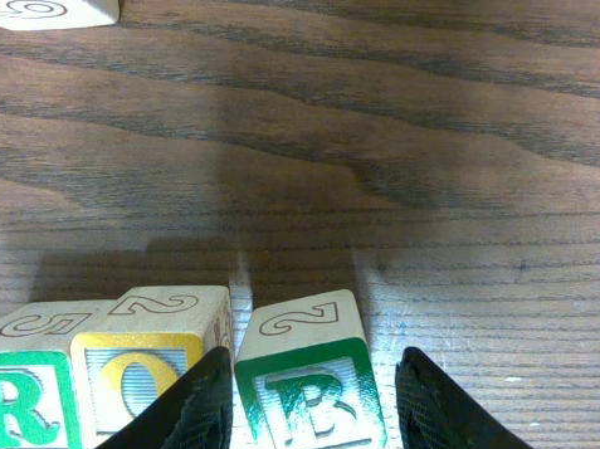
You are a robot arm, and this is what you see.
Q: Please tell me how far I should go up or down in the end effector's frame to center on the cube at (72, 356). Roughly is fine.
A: Up 7 mm.
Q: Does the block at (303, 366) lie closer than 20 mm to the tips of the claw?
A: Yes.
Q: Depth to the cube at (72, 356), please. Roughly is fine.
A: 89 mm.
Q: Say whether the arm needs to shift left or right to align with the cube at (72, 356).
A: Left.
